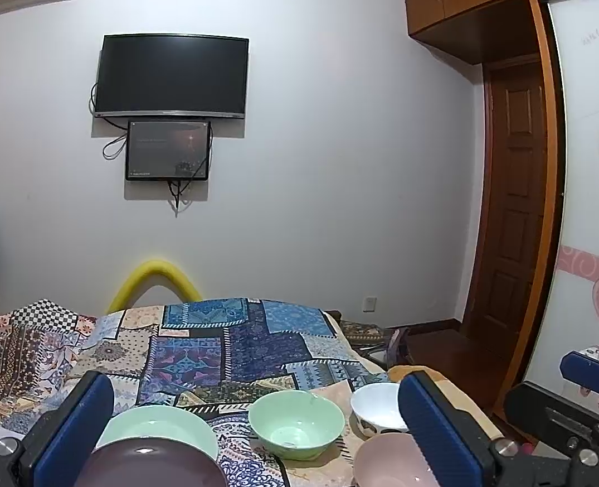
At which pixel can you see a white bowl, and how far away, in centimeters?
(376, 408), 55.2 centimeters

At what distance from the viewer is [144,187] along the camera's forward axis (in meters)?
1.518

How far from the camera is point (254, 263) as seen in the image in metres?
1.788

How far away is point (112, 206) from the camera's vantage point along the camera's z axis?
1.473 meters

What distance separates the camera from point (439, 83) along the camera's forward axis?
6.699 feet

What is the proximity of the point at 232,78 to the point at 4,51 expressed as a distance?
1.298 metres

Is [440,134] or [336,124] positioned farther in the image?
[440,134]

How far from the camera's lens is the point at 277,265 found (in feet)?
6.031

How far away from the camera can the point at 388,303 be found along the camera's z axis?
217.5 centimetres

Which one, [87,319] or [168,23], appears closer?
[87,319]

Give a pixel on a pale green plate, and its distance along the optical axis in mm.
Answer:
(165, 425), 460 mm

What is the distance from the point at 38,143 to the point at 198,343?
4.358ft

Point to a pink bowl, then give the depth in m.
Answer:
[399, 477], 0.384 m

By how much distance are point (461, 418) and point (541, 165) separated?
89.18 inches

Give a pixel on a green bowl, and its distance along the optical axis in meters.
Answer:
[294, 423], 0.500 meters

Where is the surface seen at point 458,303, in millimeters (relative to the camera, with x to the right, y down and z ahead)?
(1241, 429, 2427)

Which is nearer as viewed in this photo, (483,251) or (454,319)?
(483,251)

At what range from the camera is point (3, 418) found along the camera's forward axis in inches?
18.80

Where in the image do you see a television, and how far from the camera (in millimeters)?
(170,75), 1403 millimeters

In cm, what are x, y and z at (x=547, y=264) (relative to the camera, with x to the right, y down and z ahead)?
(103.6, 5.4, 114.7)

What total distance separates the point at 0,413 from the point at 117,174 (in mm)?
1226

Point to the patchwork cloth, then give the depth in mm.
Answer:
(232,351), 847 mm

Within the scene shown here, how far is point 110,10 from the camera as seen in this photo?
1.272 metres
